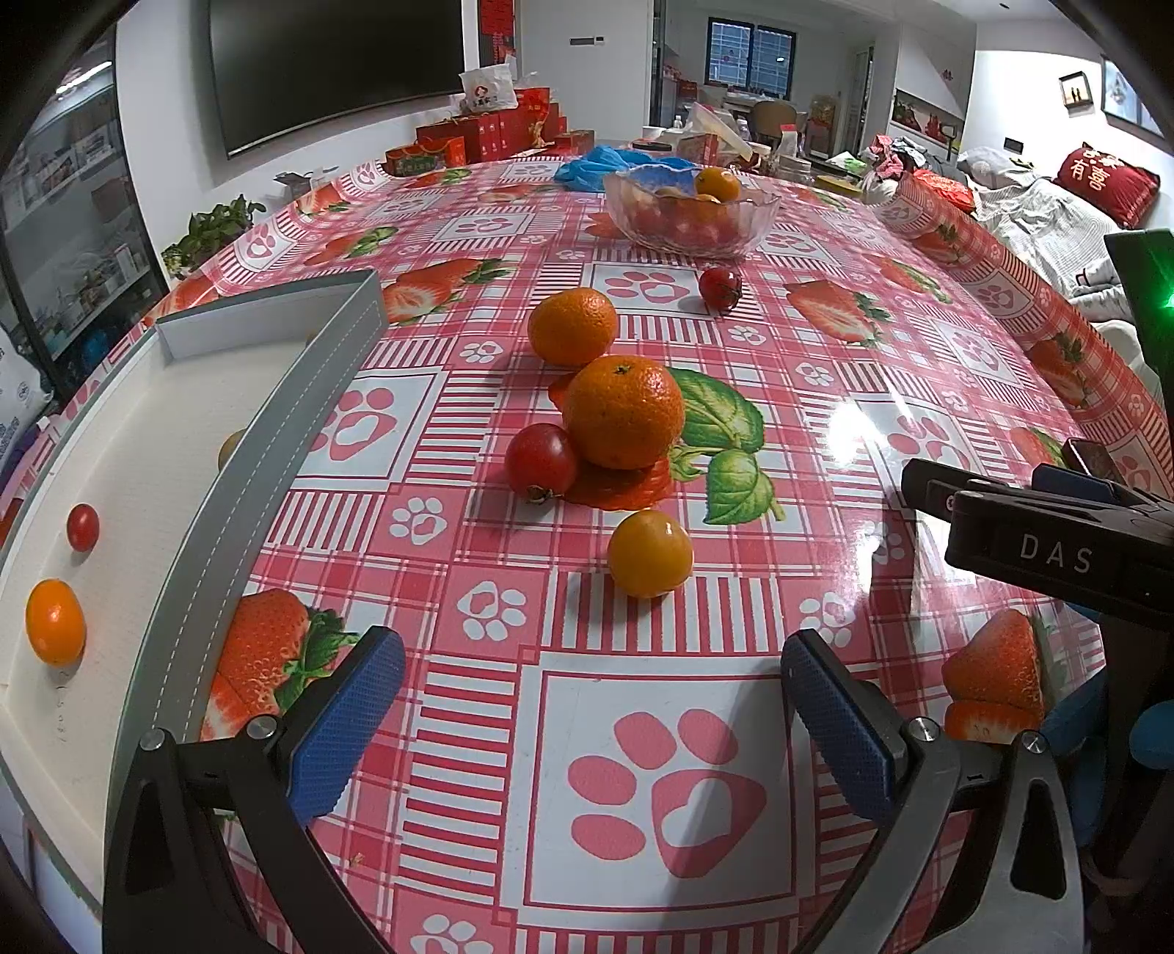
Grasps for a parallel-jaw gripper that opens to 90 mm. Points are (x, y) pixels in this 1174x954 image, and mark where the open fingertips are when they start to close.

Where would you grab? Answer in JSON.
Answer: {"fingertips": [[580, 542], [718, 589]]}

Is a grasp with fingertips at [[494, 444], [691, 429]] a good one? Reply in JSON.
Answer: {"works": true}

